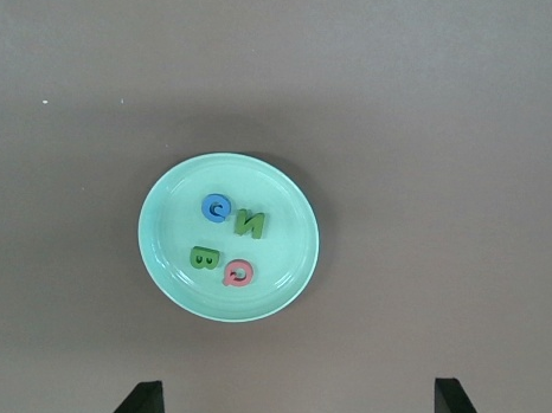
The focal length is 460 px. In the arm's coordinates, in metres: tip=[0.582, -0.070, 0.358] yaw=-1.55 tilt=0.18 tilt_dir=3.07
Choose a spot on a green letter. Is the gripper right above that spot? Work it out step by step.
Green letter: at (244, 224)
Spot straight below the gripper: (321, 178)
Error right in the picture ≈ -0.088 m
Error up in the picture ≈ -0.050 m
Picture right, in the arm's axes = (cos(yaw), sin(yaw)) = (cos(-1.55), sin(-1.55)) = (0.021, -1.000)
Picture up, in the arm's axes = (-sin(yaw), cos(yaw)) = (1.000, 0.021)
Move = error right × picture right + error up × picture up = -0.088 × (0.021, -1.000) + (-0.050) × (1.000, 0.021) = (-0.052, 0.087) m
Goal = tip + move = (0.582, -0.070) + (-0.052, 0.087) = (0.530, 0.017) m
Distance to move = √((-0.052)² + 0.087²) = 0.101 m
Lined up (within 0.02 m)? 0.101 ≥ 0.02, so no
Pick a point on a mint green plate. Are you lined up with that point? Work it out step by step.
Mint green plate: at (175, 225)
Spot straight below the gripper: (321, 178)
Error right in the picture ≈ -0.166 m
Error up in the picture ≈ -0.052 m
Picture right, in the arm's axes = (cos(yaw), sin(yaw)) = (cos(-1.55), sin(-1.55)) = (0.021, -1.000)
Picture up, in the arm's axes = (-sin(yaw), cos(yaw)) = (1.000, 0.021)
Move = error right × picture right + error up × picture up = -0.166 × (0.021, -1.000) + (-0.052) × (1.000, 0.021) = (-0.055, 0.165) m
Goal = tip + move = (0.582, -0.070) + (-0.055, 0.165) = (0.527, 0.095) m
Distance to move = √((-0.055)² + 0.165²) = 0.174 m
Lined up (within 0.02 m)? 0.174 ≥ 0.02, so no
